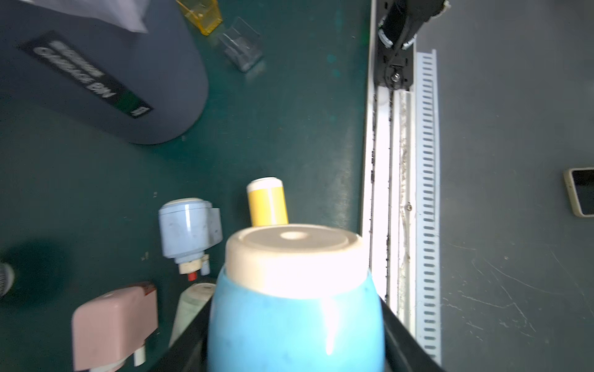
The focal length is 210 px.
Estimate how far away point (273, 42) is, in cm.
39.0
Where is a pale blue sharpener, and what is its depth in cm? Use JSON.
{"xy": [189, 225], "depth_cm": 25.0}
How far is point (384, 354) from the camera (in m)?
0.07
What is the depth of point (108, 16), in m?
0.15
